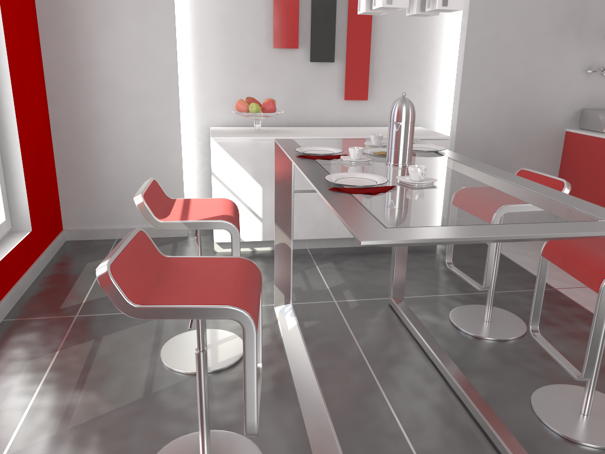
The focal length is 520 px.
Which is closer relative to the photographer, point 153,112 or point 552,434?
point 552,434

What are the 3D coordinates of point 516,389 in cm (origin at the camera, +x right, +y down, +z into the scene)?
(97, 73, 237)

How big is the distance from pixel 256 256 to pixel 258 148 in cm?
80

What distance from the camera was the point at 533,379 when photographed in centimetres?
245

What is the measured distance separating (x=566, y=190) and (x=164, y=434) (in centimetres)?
218

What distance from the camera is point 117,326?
2863mm

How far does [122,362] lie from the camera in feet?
8.27

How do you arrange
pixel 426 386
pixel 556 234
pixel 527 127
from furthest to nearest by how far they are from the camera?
1. pixel 527 127
2. pixel 426 386
3. pixel 556 234

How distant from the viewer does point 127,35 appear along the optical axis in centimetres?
384

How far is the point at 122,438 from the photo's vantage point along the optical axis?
6.59 ft

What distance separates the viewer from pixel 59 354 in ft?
8.45

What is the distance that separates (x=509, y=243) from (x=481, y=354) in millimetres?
1938

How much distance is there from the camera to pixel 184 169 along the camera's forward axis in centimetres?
440

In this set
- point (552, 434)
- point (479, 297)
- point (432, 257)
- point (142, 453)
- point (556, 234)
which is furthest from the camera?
point (432, 257)

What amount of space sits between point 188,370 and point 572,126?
3.99 m

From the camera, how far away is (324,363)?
254 cm

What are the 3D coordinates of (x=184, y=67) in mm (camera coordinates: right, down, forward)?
(-936, -1269, 4160)

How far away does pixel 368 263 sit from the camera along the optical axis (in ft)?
12.6

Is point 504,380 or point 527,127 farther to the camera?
point 527,127

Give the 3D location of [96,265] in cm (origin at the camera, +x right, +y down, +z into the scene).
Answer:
(-146, 27, 370)

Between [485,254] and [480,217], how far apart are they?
111 inches

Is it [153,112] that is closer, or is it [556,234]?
[556,234]

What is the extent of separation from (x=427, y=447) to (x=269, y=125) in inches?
120
